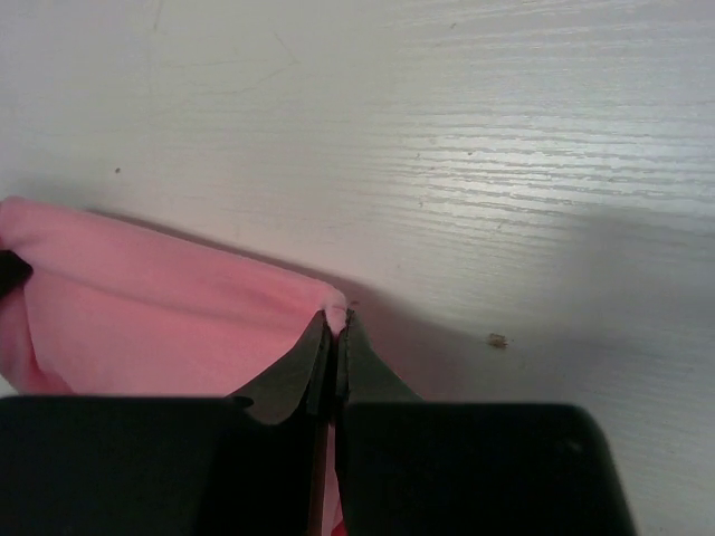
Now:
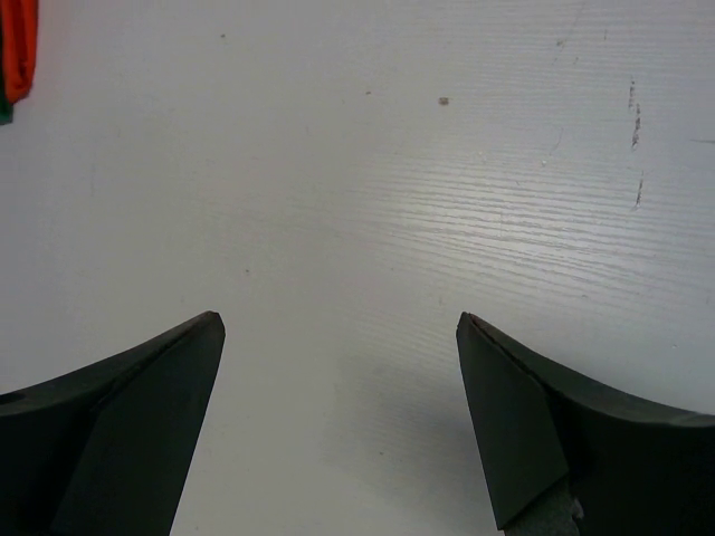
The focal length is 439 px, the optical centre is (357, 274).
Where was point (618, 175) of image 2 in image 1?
out of view
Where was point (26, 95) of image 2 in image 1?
out of view
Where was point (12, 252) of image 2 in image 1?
out of view
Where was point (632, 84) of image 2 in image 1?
out of view
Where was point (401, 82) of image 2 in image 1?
[412, 293]
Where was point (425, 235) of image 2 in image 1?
out of view
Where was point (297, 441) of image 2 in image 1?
out of view
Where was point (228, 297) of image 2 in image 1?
out of view
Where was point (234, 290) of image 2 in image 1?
out of view
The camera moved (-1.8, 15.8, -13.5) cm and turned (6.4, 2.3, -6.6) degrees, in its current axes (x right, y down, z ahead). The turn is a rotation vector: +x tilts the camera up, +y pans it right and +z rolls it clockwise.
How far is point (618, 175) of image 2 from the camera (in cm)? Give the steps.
Match in image 1: out of view, so can't triangulate
Depth by eye ≈ 23.8 cm
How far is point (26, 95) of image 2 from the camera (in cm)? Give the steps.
Match in image 1: out of view, so can't triangulate
Depth by eye ≈ 48.0 cm
